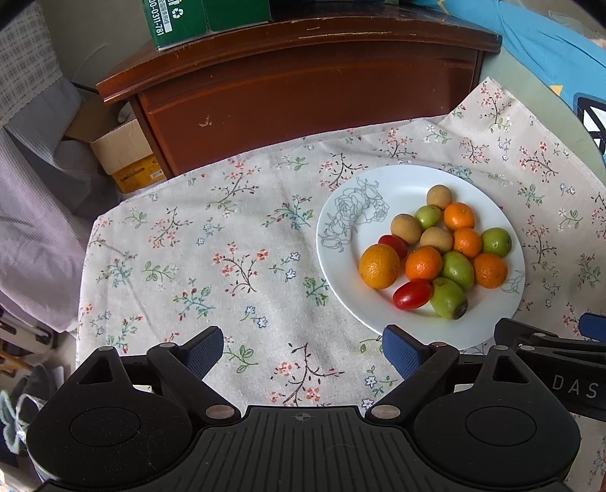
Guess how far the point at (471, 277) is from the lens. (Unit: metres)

0.204 m

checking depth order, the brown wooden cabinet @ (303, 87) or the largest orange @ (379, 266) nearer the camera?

The largest orange

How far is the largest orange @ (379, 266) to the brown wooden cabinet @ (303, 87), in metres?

0.217 m

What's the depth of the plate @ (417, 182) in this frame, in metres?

0.285 m

